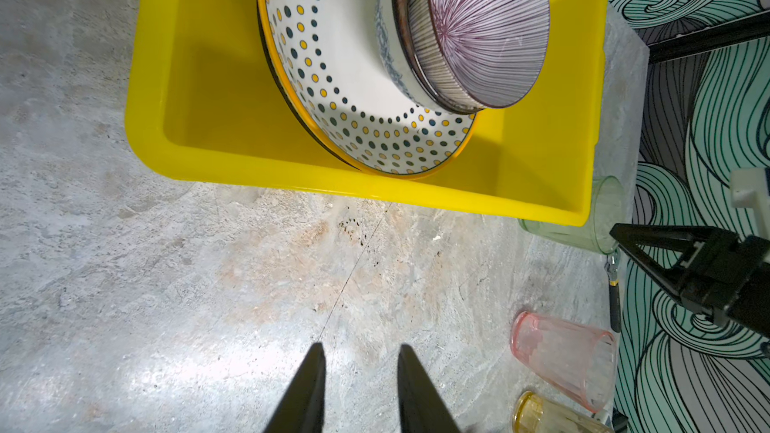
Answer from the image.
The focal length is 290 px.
[request] The lilac striped bowl at (477, 19): nearer than 22 inches to the end effector's fingertips? (Y/N)
[reply] Y.
[request] Given the gripper's current pointing direction, how far ahead of the fingertips is the blue floral bowl at (393, 55)? No need to be exact. Tell me briefly.
[reply] Roughly 5 inches.
[request] In the end effector's frame, what displacement reaches the dotted plate at (332, 69)? No need to be exact. Tell me briefly.
[reply] Head 1 inch left, 3 inches up and 6 inches forward.
[request] Within 1 inch, is the end effector aimed at the blue floral bowl at (393, 55)? (Y/N)
[reply] N.
